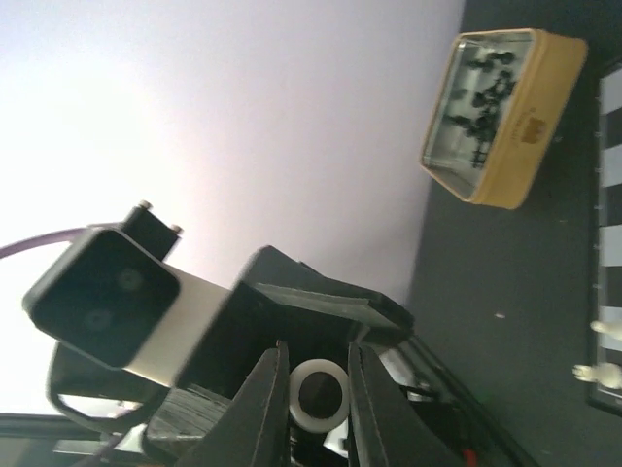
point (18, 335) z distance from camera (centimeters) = 70
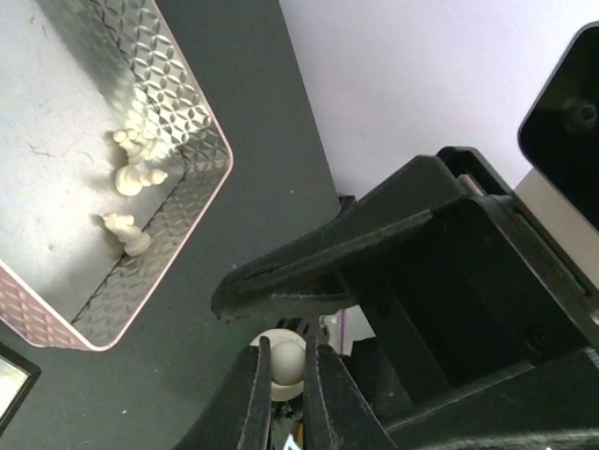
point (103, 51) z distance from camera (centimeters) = 28
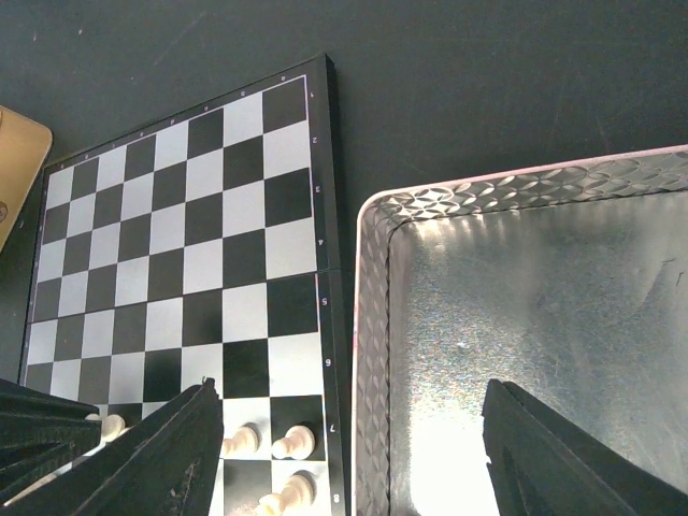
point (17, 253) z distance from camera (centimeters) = 38
